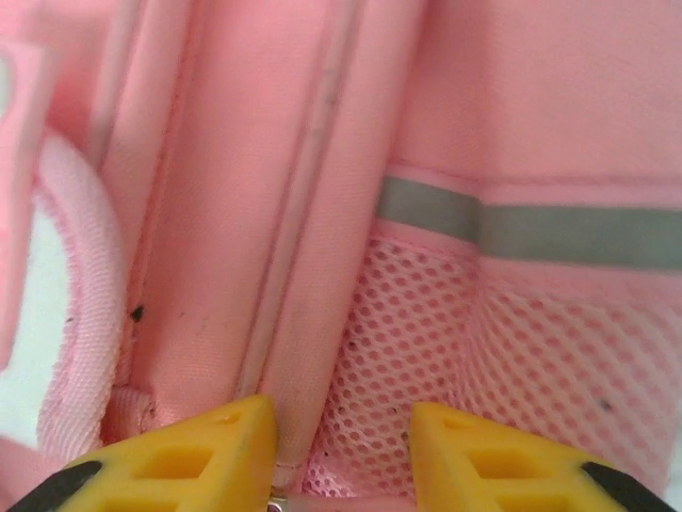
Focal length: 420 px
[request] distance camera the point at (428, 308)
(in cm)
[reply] About 9.2 cm from the camera.
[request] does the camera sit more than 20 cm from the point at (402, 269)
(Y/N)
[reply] N
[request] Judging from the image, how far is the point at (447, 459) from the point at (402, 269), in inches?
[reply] It's about 1.6 in.
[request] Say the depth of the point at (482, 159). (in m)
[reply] Depth: 0.086 m.
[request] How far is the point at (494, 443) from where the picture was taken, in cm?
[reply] About 7.1 cm.
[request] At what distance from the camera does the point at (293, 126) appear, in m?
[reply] 0.089 m.
